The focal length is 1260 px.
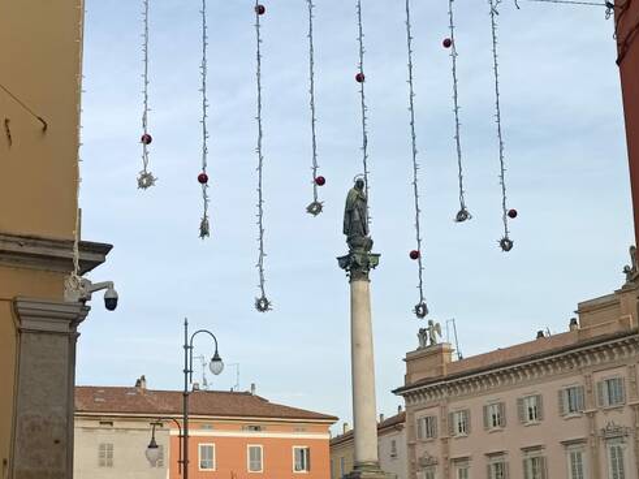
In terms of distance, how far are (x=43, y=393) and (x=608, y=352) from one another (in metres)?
43.1

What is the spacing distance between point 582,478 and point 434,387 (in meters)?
11.1

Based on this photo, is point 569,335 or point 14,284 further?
point 569,335

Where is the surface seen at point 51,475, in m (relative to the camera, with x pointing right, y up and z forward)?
(-2.38, -2.09, 11.20)

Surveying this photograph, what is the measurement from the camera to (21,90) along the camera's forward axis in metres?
12.3

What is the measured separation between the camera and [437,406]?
62.1 m

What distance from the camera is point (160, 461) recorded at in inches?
2482

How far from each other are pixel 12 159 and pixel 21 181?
0.24m

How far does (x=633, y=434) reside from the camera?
50.1 metres

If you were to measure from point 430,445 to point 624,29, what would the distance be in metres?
52.7

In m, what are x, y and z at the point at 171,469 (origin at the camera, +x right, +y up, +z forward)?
(-7.53, -11.66, 64.07)

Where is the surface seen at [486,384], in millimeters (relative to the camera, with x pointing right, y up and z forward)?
(7836, -6826, 59154)

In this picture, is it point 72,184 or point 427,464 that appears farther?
point 427,464

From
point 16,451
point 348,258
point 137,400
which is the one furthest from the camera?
point 137,400

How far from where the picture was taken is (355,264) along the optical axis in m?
36.6

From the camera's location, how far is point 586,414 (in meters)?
52.8

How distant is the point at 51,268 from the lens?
11838 mm

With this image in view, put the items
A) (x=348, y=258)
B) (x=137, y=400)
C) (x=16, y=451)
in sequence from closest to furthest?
(x=16, y=451), (x=348, y=258), (x=137, y=400)

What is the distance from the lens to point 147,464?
209 ft

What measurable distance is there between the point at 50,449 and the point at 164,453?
52.9 metres

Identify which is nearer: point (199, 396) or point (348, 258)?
point (348, 258)

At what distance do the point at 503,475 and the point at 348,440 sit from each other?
75.8ft

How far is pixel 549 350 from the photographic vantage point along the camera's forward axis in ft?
180
